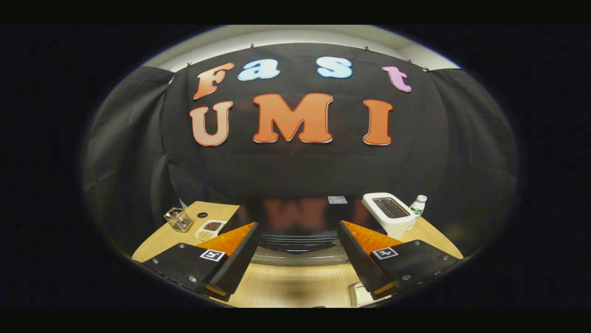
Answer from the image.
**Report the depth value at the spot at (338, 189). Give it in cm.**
67.3 cm.

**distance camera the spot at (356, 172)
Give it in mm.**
627 mm.

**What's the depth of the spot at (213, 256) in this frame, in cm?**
6.6 cm.

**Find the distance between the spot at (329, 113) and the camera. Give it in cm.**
59.7 cm.

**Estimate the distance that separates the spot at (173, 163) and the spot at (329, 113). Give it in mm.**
1225 mm.

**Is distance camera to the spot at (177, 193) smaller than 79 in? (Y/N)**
Y.

